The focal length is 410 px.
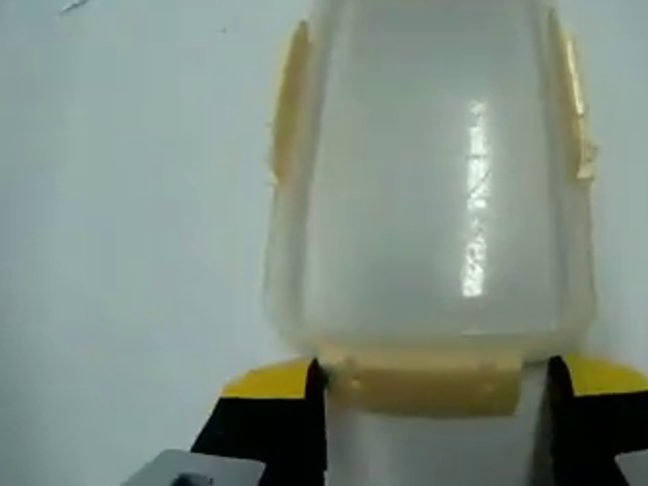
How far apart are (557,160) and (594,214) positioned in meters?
0.025

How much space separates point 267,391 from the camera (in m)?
0.100

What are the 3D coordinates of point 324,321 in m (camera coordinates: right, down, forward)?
(-0.001, 0.028, 0.148)

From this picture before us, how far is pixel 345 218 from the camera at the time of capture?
15.3 centimetres

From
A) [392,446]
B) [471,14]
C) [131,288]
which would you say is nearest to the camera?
[392,446]

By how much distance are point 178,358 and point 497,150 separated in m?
0.156

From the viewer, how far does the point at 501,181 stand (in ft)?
0.447

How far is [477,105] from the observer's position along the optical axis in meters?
0.144

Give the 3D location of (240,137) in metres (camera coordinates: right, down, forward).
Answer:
(-0.039, -0.045, 0.178)

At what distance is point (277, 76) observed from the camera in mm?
178

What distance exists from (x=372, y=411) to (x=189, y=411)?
8.0 centimetres

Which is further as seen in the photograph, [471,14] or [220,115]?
[220,115]

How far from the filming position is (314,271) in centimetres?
15.3

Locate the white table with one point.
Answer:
(59,205)

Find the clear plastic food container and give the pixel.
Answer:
(429, 158)

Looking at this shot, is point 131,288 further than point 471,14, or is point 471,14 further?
point 131,288

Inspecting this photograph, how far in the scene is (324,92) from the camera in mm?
168

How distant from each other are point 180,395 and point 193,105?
0.438 feet

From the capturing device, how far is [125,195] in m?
0.196
